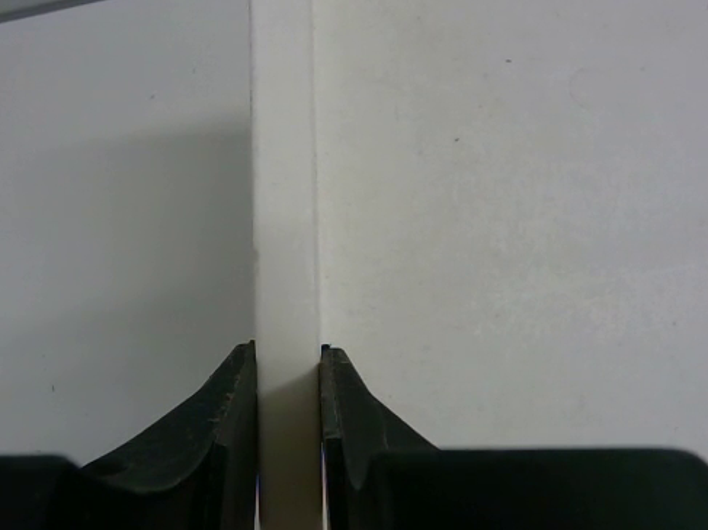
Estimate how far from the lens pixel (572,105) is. Its depth is about 16.8 centimeters.
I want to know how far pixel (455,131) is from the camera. I'd say 16.4 centimeters.
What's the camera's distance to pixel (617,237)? 16.8 centimeters, roughly.
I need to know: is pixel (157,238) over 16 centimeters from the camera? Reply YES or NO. YES.
